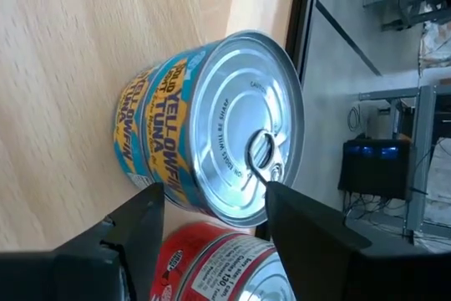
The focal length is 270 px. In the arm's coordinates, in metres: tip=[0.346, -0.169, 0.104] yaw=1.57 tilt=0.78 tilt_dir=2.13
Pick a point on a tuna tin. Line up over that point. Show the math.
Tuna tin: at (208, 126)
Spot straight below the gripper: (207, 195)
Offset right in the image ≈ 0.000 m
Offset up in the image ≈ 0.028 m
Image right, in the arm's axes = (cos(yaw), sin(yaw)) = (cos(1.57), sin(1.57)) = (0.001, 1.000)
Image up, in the arm's axes = (-sin(yaw), cos(yaw)) = (-1.000, 0.001)
Move = offset right * image right + offset up * image up = 0.000 * (0.001, 1.000) + 0.028 * (-1.000, 0.001) = (-0.028, 0.000) m
Target = tip + move = (0.346, -0.169) + (-0.028, 0.000) = (0.318, -0.169) m
Length of the move = sqrt((-0.028)^2 + 0.000^2) = 0.028 m
Lined up before moving (within 0.02 m)? 0.028 >= 0.02, so no
